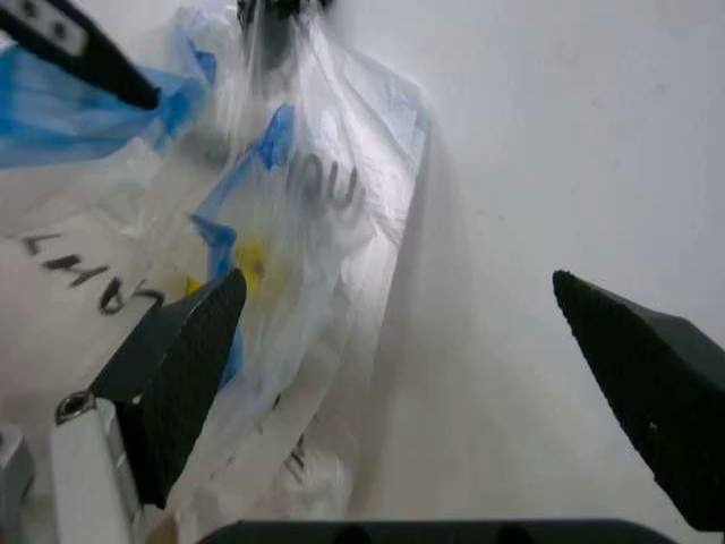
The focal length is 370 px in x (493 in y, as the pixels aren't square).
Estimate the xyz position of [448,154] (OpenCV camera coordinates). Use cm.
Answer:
(8.2, -8.3, 33.8)

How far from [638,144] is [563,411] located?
186mm

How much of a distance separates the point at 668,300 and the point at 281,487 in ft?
1.232

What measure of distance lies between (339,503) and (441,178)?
9.78 inches

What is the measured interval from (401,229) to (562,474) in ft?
0.797

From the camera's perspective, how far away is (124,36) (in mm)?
447

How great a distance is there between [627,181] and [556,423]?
6.85 inches

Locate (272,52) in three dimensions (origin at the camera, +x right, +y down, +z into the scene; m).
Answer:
(-0.081, -0.155, 0.339)

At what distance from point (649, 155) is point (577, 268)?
83 millimetres

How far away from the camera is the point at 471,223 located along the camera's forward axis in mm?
342

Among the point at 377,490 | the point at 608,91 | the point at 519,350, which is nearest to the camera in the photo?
the point at 608,91

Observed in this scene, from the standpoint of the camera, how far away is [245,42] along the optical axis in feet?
1.159

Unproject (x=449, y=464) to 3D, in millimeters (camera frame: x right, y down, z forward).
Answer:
(98, 154, 397)

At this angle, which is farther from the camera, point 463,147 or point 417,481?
point 417,481

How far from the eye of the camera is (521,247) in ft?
1.086

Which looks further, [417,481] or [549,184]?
[417,481]

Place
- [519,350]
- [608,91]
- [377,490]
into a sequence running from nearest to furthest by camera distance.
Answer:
[608,91]
[519,350]
[377,490]

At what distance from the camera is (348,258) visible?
1.090 ft

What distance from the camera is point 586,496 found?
13.85 inches

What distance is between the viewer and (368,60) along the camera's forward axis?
1.129 ft

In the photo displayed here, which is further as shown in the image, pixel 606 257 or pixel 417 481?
pixel 417 481

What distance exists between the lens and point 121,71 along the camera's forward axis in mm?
175

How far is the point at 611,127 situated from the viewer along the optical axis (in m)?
0.290
